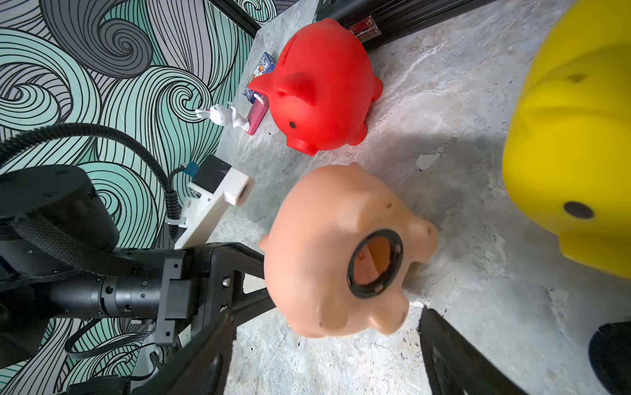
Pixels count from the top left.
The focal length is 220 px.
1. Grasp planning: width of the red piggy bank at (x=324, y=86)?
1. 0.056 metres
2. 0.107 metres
2.
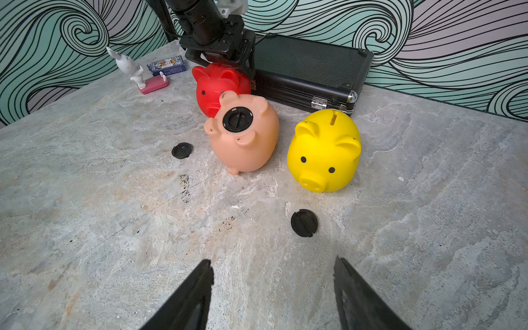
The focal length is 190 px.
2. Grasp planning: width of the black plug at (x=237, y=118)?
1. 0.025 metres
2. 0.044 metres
2.
